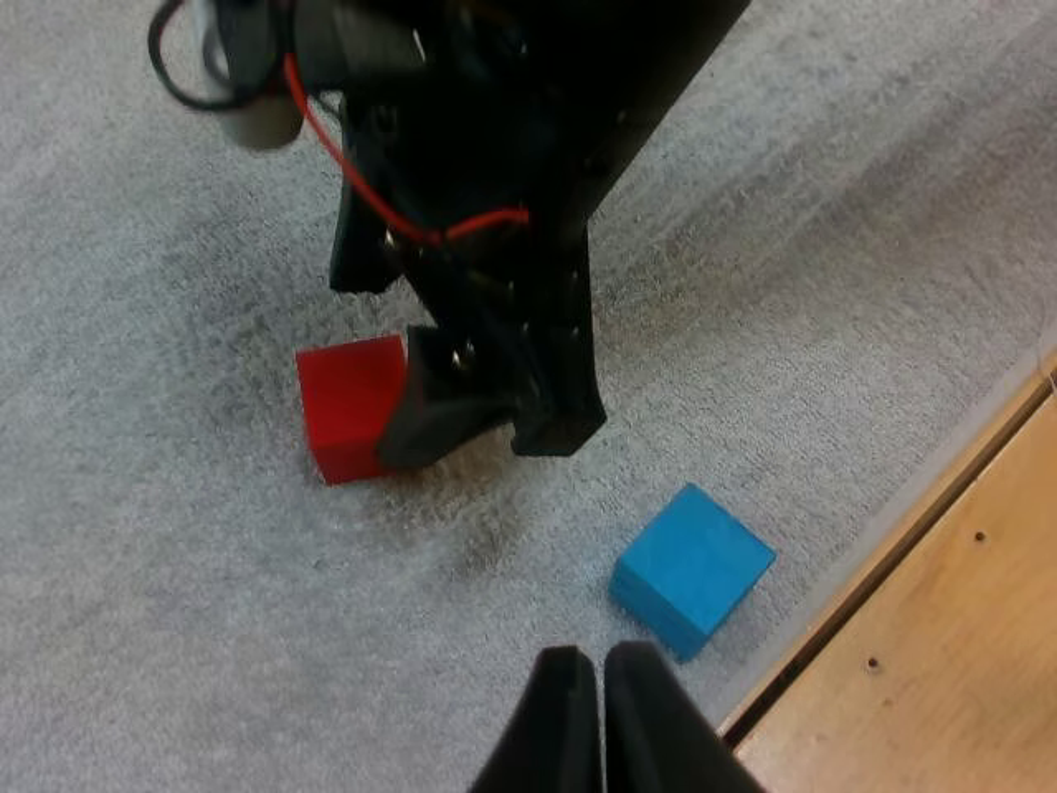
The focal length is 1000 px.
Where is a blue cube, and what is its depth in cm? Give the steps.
Location: (696, 567)
Endpoints: (641, 532), (732, 610)
Size in the image = √((732 - 641)² + (610 - 532)²) = 120 px
Physical size ≈ 3.9 cm
Depth = focal length × physical size / size in the image = 1000 × 3.9 / 120 = 32.5 cm
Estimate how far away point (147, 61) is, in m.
0.479
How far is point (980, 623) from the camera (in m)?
0.378
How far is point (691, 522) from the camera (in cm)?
34.4
